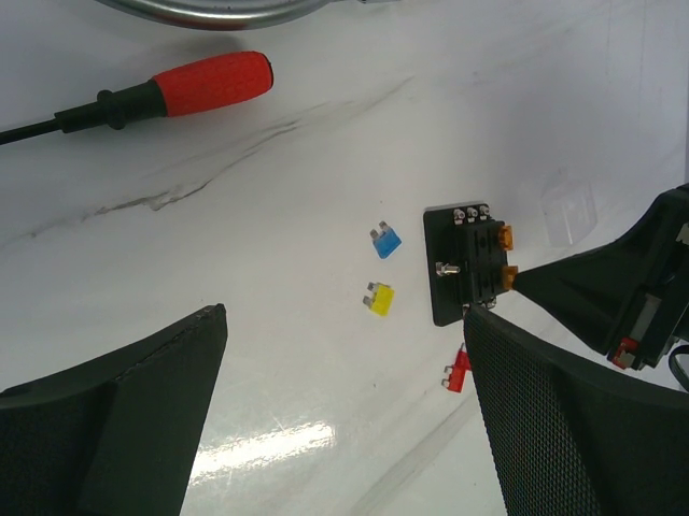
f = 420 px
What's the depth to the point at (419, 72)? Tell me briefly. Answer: Close to 29.6 centimetres.
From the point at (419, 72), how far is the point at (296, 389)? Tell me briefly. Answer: Around 22.9 centimetres.
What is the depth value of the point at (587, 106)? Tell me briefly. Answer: 43.7 centimetres.
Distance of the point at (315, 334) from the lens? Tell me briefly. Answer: 25.2 centimetres.
